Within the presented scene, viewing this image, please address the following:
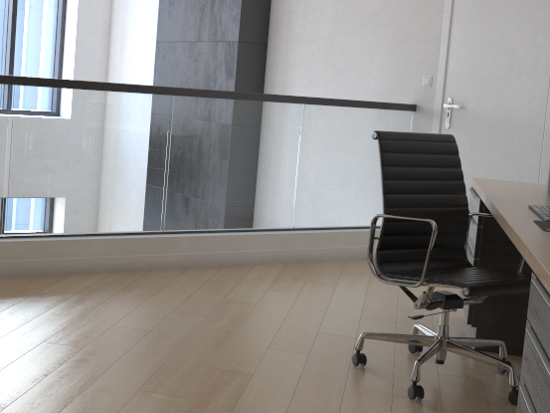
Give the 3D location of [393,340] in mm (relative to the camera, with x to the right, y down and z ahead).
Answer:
(488, 557, 3785)

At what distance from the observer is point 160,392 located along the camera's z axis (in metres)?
3.24

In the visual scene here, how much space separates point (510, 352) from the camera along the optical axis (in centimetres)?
423

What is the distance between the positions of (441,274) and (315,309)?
120cm

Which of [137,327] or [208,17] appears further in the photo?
[208,17]

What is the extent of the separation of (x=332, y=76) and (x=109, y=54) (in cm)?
415

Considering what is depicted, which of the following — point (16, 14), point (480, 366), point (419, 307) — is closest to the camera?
point (419, 307)

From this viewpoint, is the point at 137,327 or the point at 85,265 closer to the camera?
the point at 137,327

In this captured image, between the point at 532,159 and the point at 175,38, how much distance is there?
13.4 feet

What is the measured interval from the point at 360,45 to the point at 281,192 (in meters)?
1.67

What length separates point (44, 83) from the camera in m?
4.75

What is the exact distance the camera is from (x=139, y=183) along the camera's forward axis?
524 cm

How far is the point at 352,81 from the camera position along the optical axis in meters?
7.00

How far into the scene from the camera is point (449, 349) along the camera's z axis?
3736 millimetres

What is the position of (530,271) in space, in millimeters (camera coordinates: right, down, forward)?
(1152, 289, 4170)

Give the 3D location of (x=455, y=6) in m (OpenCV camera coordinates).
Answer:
(1.23, -1.38, 6.16)

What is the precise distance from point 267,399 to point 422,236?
1016 mm

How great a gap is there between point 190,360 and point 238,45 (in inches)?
179

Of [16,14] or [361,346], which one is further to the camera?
[16,14]

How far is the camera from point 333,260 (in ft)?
20.0

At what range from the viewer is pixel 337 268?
19.3ft

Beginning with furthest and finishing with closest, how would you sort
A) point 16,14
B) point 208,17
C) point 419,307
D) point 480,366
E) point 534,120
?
1. point 16,14
2. point 208,17
3. point 534,120
4. point 480,366
5. point 419,307

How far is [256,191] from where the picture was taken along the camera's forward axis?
5764 mm
